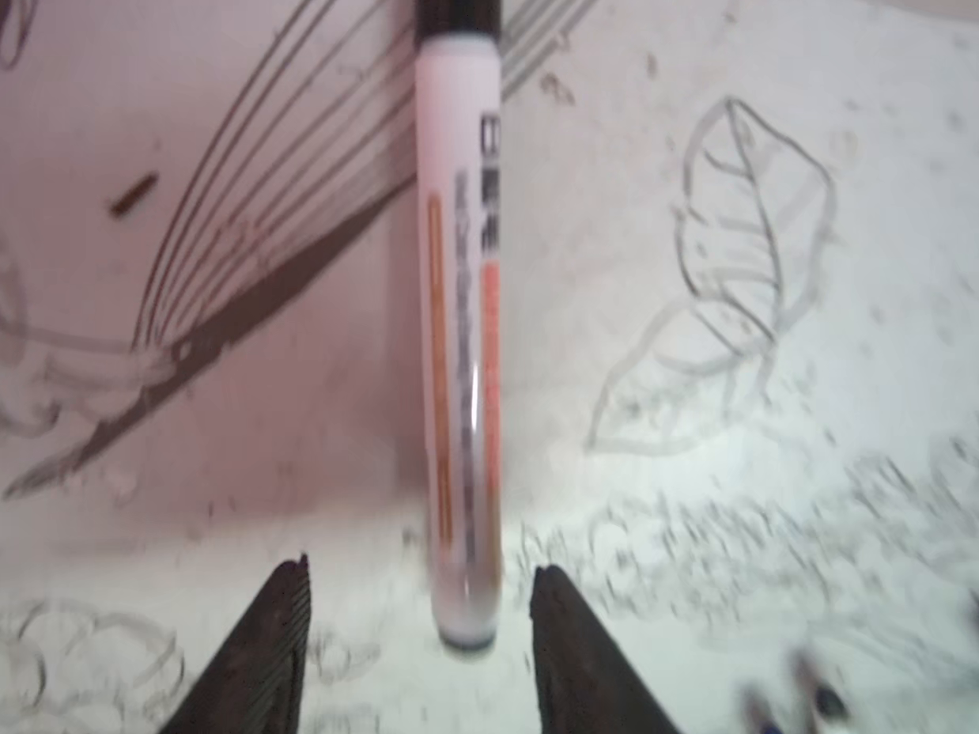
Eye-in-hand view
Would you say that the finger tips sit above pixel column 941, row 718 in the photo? yes
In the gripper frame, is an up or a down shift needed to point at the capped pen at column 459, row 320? up
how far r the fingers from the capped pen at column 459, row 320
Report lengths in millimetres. 47
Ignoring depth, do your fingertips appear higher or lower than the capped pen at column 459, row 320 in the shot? lower
